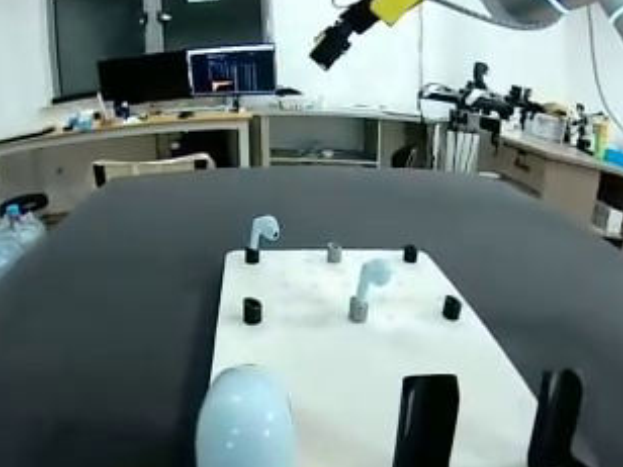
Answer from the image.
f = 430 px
How far away does the pale blue earbud case seen at (245, 443) sit from the point where this was shot? A rough figure will do.
Roughly 83 millimeters from the viewpoint.

Roughly how far is the pale blue earbud case seen at (245, 443) from pixel (116, 243) in the actual scene? A rough figure will do.
About 320 millimeters, straight-line.

Estimate depth: pixel (245, 316). A rough figure will do.
Roughly 228 millimeters from the viewpoint.

